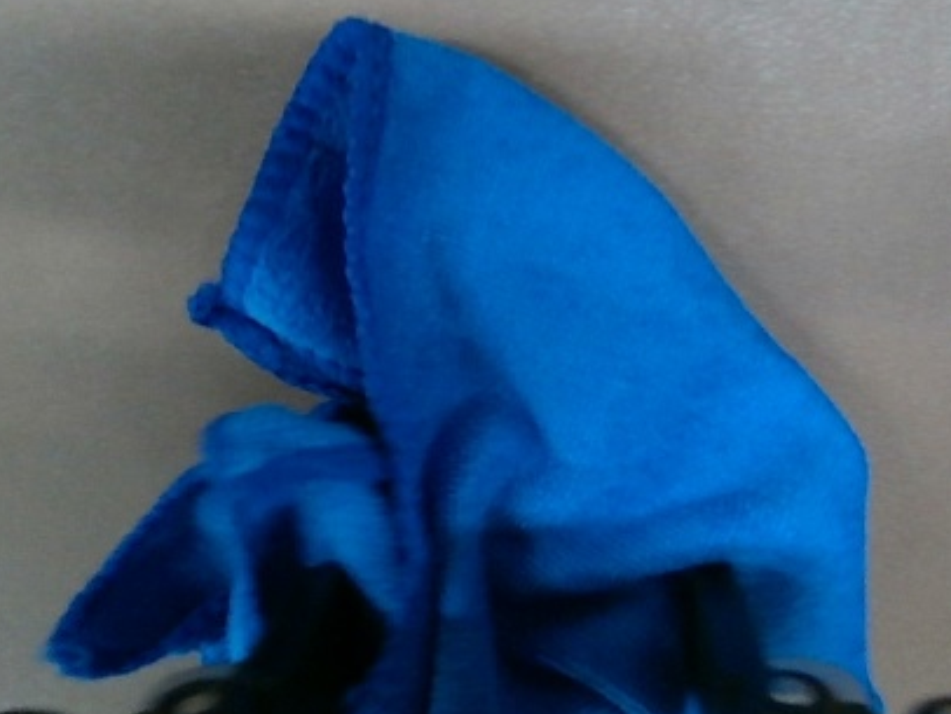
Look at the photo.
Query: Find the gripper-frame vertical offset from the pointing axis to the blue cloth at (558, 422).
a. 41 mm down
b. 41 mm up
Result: b. 41 mm up
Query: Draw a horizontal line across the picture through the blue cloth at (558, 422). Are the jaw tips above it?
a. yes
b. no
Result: b. no
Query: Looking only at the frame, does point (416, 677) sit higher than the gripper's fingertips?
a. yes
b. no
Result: b. no
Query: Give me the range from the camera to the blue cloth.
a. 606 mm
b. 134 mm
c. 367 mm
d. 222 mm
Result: b. 134 mm
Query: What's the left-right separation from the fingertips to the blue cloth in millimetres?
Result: 8 mm right
